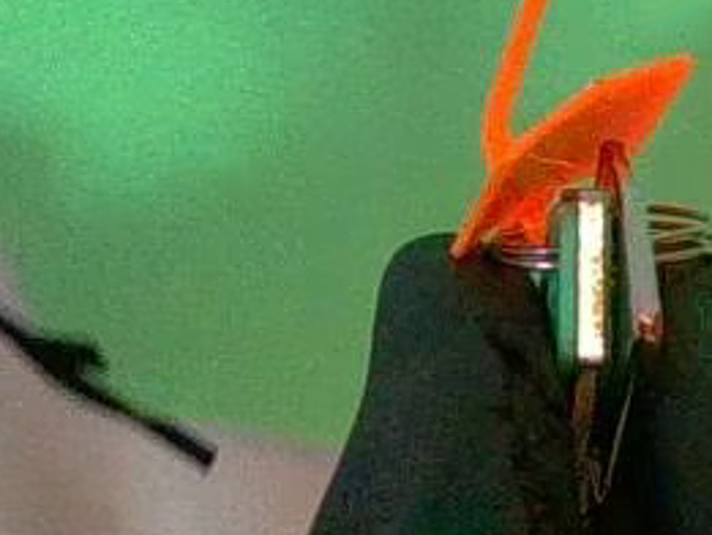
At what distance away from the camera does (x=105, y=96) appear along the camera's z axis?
361 mm

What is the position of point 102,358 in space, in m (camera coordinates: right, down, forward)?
(-0.097, 0.035, 0.447)

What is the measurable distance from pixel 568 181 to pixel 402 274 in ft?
0.051

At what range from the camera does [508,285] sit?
0.271 ft

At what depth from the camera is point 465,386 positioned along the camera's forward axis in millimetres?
71

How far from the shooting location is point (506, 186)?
0.288 feet

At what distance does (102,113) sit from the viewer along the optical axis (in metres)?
0.366

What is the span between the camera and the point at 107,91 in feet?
1.180

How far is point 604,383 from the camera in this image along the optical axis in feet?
0.248

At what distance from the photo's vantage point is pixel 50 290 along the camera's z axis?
0.435 metres

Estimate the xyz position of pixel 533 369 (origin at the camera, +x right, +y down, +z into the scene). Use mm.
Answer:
(12, 7, 74)

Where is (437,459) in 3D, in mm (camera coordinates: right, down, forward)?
(5, 11, 66)

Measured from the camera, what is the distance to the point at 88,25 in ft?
1.134
